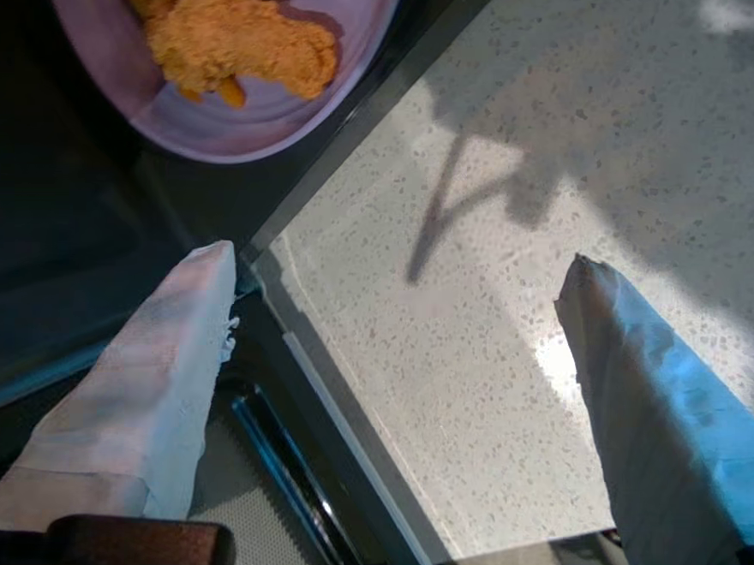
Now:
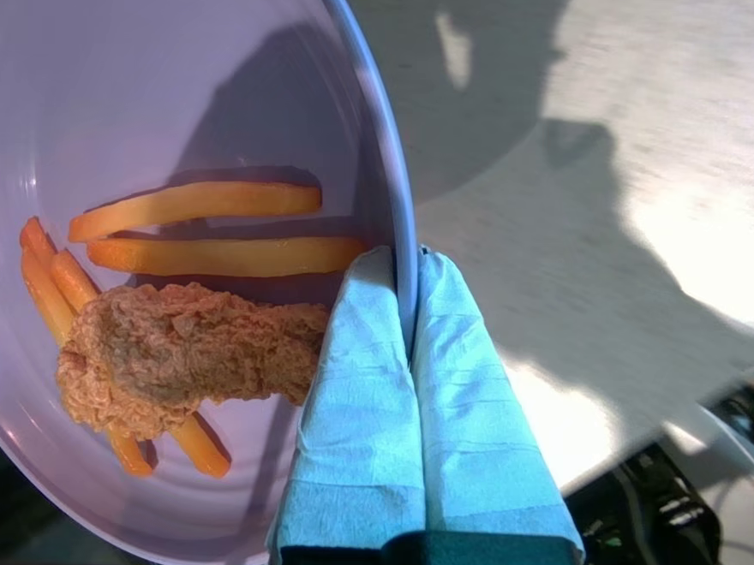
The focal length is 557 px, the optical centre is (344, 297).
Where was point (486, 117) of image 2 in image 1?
out of view
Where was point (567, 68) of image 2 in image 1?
out of view
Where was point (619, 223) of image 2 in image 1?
out of view
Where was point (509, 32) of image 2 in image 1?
out of view
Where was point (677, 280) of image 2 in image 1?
out of view
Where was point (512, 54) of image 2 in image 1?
out of view
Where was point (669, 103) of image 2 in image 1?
out of view
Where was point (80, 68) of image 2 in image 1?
out of view
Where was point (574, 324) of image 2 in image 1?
out of view
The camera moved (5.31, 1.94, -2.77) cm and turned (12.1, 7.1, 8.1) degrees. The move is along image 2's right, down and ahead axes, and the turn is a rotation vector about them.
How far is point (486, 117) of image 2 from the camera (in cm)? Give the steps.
Match in image 1: out of view, so can't triangulate
Depth ~ 24.4 cm
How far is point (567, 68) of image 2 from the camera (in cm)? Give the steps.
Match in image 1: out of view, so can't triangulate
Depth ~ 22.7 cm
